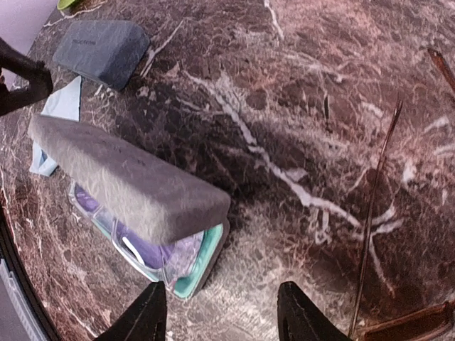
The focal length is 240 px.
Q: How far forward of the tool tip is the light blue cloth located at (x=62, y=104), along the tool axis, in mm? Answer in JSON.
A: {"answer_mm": 224}
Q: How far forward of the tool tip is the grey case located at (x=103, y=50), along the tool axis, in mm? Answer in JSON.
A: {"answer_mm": 169}
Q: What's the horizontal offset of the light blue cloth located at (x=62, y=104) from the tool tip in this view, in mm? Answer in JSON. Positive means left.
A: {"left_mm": 217}
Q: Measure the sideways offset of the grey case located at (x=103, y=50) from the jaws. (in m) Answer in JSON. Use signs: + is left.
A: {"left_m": 0.116}
